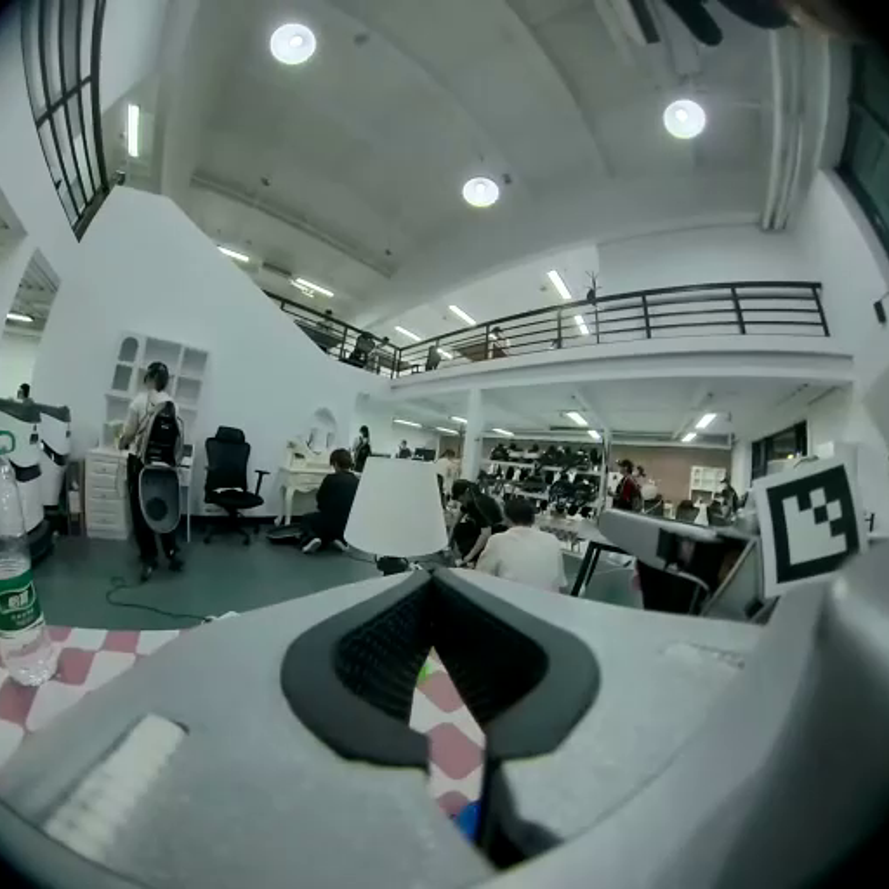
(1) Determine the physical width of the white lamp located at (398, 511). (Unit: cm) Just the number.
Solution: 16.7
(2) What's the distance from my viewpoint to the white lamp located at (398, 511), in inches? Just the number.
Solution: 18.1
